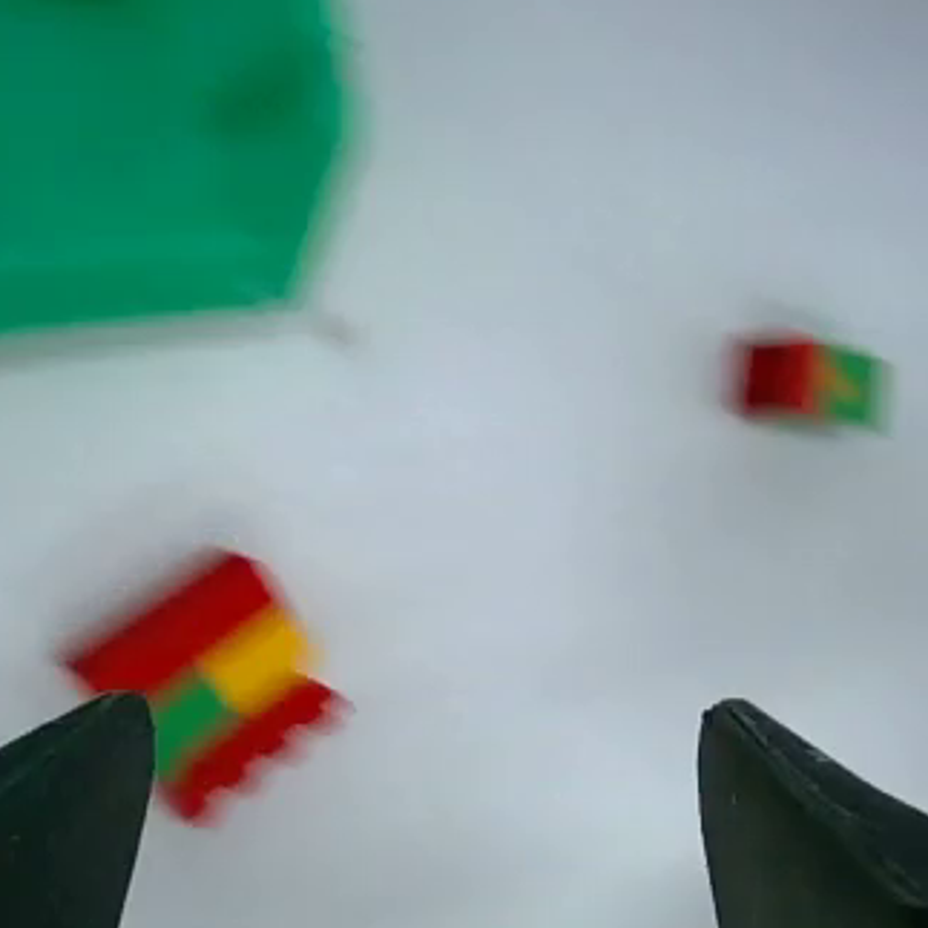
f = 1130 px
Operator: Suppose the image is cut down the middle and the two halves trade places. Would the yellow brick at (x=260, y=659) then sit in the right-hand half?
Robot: yes
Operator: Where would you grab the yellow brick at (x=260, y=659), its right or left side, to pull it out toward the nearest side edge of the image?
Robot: left
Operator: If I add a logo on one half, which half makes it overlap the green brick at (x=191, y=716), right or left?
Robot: left
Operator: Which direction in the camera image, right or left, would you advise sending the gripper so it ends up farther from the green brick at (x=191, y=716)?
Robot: right
